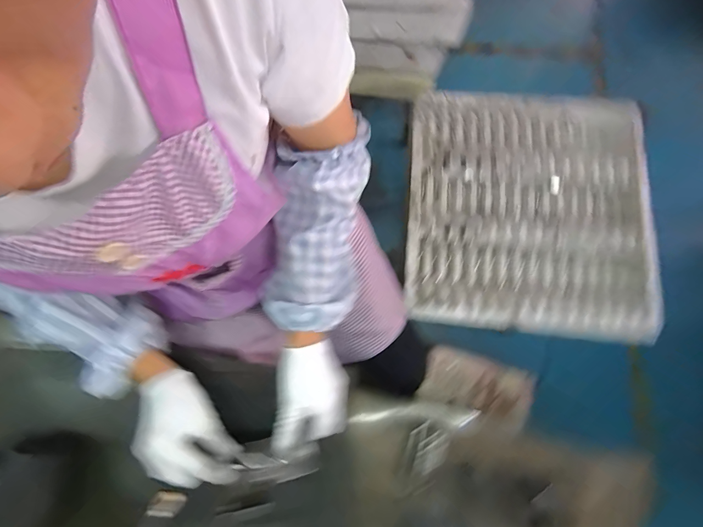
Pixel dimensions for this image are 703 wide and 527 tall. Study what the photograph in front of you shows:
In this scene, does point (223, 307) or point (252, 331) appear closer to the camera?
point (223, 307)

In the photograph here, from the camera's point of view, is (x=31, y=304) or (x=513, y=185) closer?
(x=31, y=304)

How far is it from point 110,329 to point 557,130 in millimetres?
1001

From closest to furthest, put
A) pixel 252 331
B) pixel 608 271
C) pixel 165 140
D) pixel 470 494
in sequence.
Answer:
pixel 165 140 < pixel 470 494 < pixel 252 331 < pixel 608 271

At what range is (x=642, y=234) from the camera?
2.512 ft

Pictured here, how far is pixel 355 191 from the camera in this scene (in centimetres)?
38.5

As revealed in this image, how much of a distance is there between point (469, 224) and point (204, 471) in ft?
2.20

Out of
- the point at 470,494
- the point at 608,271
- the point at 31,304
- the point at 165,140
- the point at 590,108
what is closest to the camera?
the point at 165,140

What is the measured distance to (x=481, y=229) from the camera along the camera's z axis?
74.6 cm

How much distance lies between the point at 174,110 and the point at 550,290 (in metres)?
0.79

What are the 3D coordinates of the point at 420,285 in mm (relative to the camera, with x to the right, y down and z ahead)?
(154, 49, 728)

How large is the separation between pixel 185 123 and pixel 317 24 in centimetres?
11.1

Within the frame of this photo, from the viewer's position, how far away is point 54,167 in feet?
0.63

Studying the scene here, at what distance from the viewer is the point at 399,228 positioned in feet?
4.34

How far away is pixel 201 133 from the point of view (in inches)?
8.71

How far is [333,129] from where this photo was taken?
1.142 feet

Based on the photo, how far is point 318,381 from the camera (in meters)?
0.38

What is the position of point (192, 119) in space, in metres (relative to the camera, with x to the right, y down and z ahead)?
(-0.104, -0.094, 0.212)

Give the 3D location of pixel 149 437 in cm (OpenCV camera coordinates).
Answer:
(-21.2, 18.2, 34.1)

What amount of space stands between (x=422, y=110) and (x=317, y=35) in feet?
2.26

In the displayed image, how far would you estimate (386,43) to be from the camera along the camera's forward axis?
0.74 m

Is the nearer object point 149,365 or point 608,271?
point 149,365

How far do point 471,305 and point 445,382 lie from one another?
0.25 metres
